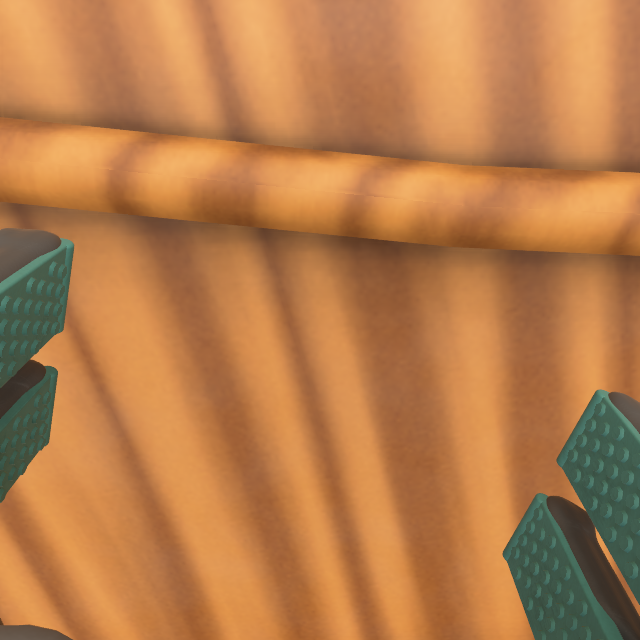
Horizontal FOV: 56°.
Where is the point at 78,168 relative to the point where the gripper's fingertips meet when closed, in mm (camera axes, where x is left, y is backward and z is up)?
(73, -51, 68)

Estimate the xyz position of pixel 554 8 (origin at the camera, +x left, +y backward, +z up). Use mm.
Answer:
(-73, -188, 98)

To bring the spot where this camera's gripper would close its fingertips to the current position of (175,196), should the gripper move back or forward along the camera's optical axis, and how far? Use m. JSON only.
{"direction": "forward", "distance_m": 0.055}

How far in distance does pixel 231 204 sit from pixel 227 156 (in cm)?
1.5

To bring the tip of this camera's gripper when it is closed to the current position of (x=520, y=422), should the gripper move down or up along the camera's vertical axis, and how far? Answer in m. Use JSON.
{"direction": "down", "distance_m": 0.022}

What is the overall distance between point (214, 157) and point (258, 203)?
0.064 ft

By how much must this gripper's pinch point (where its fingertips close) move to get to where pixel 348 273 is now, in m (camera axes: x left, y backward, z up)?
(-0.012, -0.092, 0.039)

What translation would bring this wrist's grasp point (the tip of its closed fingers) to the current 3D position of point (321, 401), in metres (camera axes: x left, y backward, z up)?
(-0.002, -0.117, -0.013)

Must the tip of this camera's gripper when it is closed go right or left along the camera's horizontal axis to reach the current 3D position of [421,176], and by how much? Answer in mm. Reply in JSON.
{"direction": "right", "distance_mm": 33}

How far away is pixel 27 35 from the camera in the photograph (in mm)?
195

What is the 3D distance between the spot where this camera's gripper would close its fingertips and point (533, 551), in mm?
59

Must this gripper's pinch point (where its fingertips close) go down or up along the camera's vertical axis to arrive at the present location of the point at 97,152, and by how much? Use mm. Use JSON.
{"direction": "up", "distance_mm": 73}

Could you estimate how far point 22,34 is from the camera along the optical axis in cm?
19.4

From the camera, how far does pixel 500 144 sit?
0.675 feet

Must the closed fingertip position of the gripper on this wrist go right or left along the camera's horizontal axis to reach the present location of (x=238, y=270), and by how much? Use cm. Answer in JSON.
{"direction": "left", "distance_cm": 3.0}

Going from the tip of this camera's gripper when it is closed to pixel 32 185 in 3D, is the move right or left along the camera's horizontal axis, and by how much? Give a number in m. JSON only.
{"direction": "left", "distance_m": 0.089}

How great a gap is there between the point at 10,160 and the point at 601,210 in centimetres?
18.4

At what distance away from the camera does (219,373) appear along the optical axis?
0.247 meters

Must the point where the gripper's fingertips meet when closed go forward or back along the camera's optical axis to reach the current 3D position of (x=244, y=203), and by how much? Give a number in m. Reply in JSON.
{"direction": "forward", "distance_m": 0.055}

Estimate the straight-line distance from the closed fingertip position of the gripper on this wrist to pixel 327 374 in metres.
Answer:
0.111
